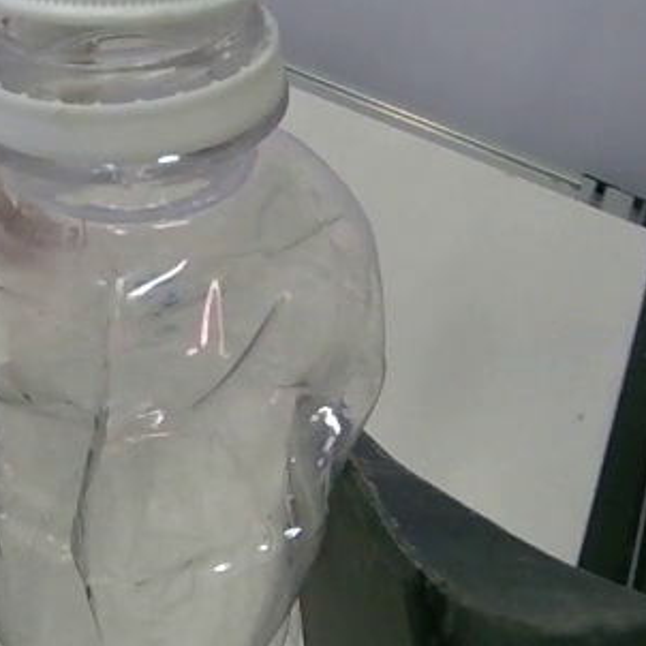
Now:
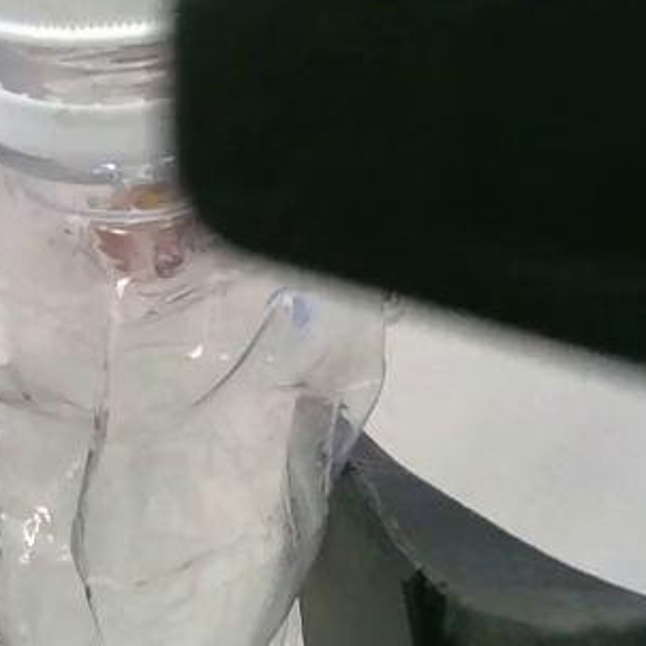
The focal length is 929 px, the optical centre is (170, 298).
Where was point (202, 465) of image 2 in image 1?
moved
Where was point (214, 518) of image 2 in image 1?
moved
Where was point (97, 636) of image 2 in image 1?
moved
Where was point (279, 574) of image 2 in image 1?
moved
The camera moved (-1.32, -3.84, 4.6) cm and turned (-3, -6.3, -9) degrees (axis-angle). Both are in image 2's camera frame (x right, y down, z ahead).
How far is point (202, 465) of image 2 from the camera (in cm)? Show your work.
Match in image 1: it moved, so can't triangulate
Depth by eye ≈ 9.4 cm
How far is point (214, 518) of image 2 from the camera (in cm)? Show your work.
Match in image 1: it moved, so can't triangulate
Depth by eye ≈ 9.6 cm
